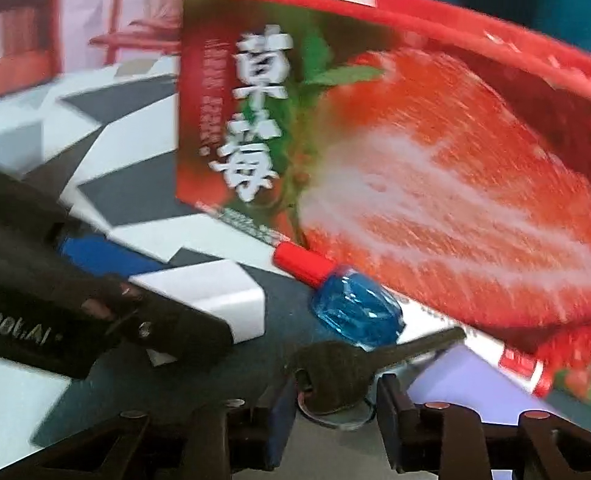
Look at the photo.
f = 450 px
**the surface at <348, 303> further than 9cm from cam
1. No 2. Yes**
2

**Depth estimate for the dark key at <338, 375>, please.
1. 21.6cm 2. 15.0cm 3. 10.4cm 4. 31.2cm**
2

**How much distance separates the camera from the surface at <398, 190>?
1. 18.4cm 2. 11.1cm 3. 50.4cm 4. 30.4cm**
1

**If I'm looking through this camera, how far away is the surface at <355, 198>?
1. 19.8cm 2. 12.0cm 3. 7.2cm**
1

